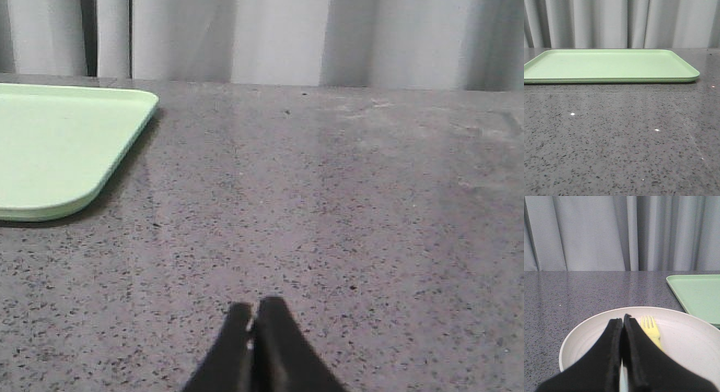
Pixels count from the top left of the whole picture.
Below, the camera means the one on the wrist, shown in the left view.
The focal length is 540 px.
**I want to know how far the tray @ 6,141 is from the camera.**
439 mm or so.

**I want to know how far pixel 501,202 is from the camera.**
372 mm or so.

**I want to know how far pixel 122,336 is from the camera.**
238 mm or so.

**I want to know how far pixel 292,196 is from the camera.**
373 mm or so.

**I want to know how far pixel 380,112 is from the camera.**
557 mm or so.

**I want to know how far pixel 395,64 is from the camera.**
659 mm or so.

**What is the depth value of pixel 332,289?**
Roughly 274 mm.

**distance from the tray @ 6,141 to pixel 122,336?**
Roughly 271 mm in a straight line.

